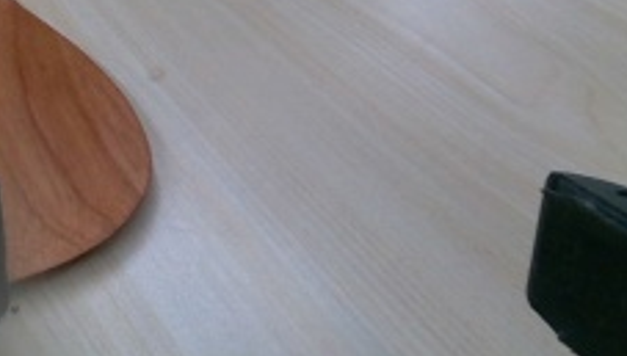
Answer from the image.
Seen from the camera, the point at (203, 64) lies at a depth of 19.3cm.
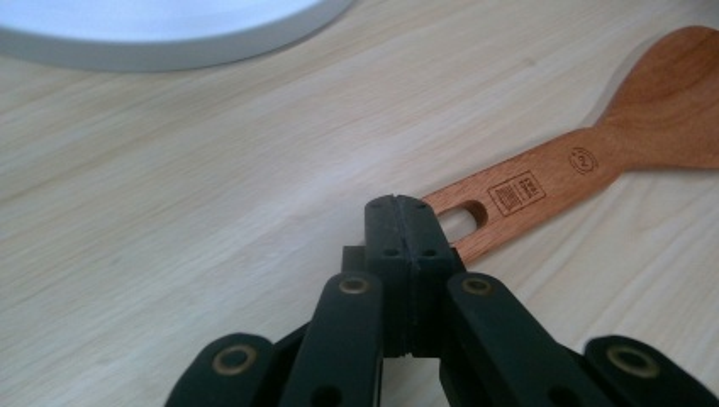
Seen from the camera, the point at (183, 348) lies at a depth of 9.5cm.
